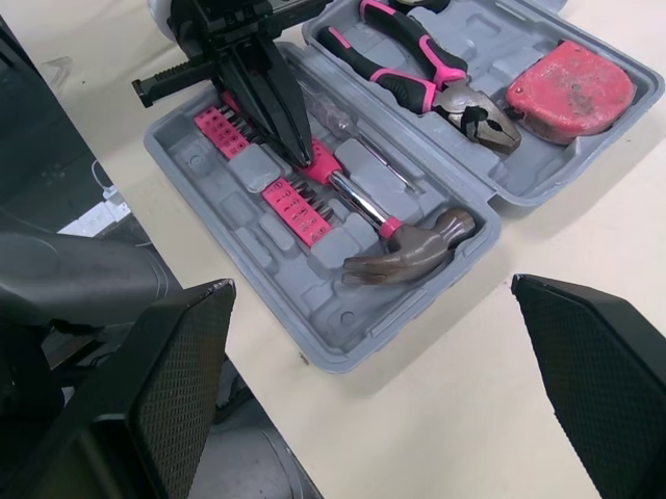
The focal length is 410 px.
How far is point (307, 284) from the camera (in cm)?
22.0
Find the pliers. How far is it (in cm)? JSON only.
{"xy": [446, 73], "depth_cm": 24.8}
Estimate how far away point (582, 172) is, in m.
0.21
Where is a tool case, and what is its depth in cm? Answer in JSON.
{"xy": [312, 333], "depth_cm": 20.6}
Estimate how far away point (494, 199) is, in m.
0.23
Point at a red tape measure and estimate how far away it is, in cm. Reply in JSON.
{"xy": [567, 89], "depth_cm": 22.9}
